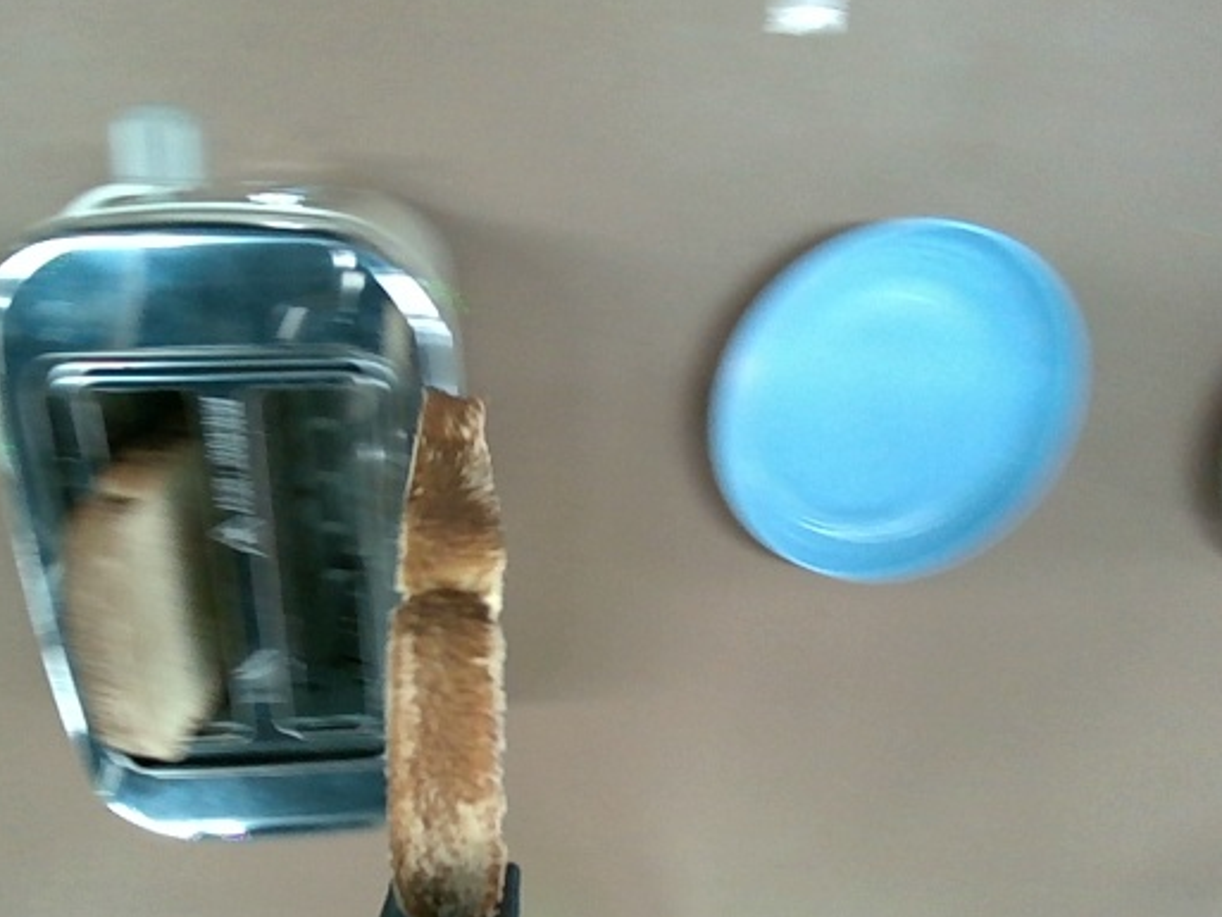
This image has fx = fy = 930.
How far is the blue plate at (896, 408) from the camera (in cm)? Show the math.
Physical size ≈ 19.9 cm
Edges: (899, 220), (899, 577)
Size in the image = 577 − 220 = 357 px
Distance = focal length × physical size ÷ size in the image = 930 × 19.9 ÷ 357 = 51.8 cm
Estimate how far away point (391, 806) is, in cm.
13.4
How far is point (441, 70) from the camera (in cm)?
42.7
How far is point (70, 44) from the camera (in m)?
0.408
